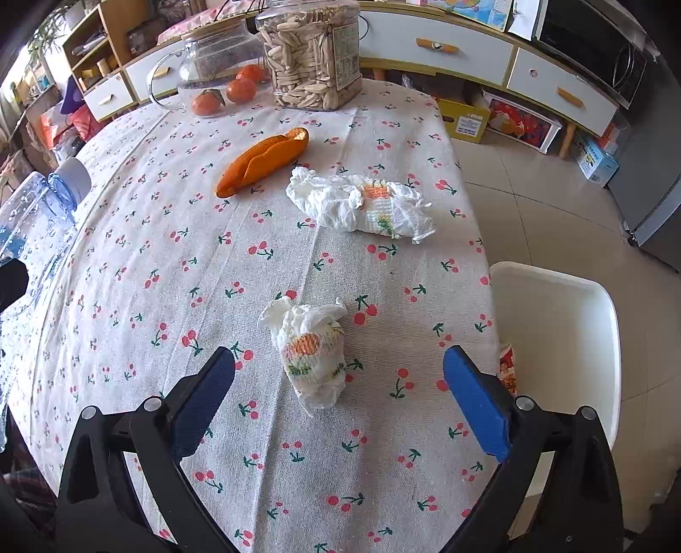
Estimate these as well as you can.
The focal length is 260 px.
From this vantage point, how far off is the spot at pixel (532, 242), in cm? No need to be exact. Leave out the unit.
53
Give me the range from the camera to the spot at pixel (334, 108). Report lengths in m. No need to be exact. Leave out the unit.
0.24
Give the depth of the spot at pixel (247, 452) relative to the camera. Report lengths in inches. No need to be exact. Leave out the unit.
4
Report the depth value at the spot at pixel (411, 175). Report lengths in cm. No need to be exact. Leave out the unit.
20
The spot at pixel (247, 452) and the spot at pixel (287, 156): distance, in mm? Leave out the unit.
206
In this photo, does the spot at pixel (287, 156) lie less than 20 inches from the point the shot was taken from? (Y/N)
Y.
